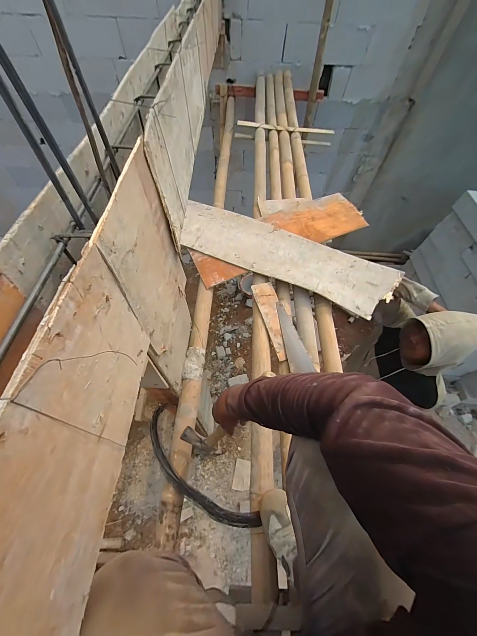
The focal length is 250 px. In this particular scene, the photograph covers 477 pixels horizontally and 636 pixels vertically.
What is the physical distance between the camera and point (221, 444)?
229.5 cm

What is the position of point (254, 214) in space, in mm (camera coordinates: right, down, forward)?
(75, -477, 1160)

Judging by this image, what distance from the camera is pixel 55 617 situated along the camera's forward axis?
0.245 meters

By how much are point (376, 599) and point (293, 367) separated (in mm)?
518

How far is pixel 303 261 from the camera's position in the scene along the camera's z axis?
970 millimetres

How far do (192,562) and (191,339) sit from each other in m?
2.048

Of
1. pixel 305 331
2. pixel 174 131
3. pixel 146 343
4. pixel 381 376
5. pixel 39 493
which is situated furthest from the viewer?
pixel 381 376

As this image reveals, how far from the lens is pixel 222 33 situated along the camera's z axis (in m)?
1.805

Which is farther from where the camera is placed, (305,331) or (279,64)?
(279,64)

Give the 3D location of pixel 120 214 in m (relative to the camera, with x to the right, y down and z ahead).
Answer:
(-0.156, -0.137, 0.335)

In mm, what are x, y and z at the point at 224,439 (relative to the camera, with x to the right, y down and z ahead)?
(-126, 1117, 2315)

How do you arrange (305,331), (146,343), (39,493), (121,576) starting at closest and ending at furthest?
(39,493)
(121,576)
(146,343)
(305,331)

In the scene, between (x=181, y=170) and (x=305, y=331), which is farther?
(x=305, y=331)

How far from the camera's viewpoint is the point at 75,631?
0.272 m

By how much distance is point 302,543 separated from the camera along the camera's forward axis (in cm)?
35.5

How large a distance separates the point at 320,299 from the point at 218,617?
81.2 cm

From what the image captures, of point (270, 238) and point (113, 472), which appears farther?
point (270, 238)

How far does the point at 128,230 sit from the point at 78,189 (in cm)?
7.4

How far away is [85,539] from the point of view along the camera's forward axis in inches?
11.21

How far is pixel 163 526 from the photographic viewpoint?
593mm

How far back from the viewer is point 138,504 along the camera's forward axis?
202.4 centimetres

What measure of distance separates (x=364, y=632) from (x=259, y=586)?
34.9cm

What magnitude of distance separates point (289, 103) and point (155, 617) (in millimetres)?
2338
